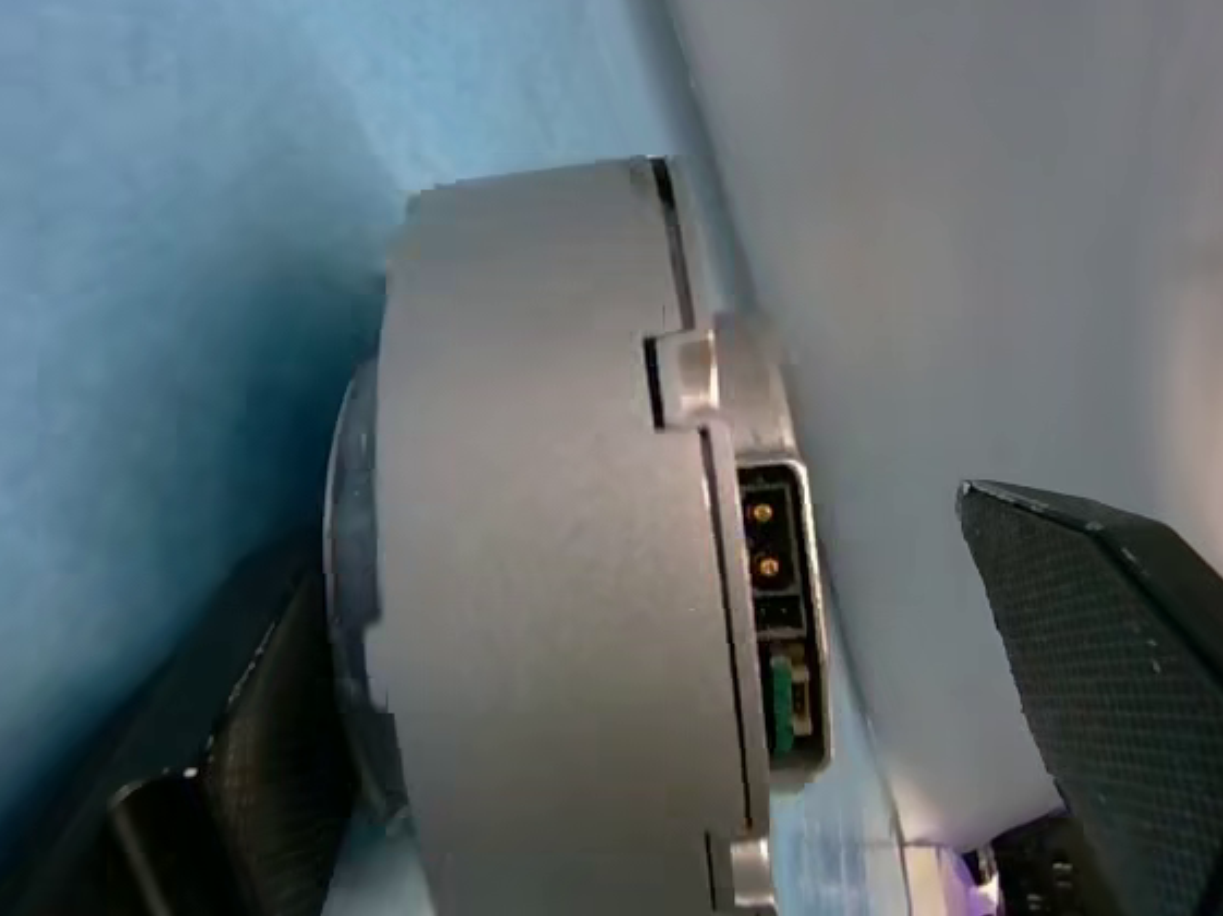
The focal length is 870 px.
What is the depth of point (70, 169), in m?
0.090
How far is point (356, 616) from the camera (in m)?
0.079
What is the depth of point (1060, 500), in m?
0.091
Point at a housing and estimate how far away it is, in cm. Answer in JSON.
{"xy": [550, 555], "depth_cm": 7.0}
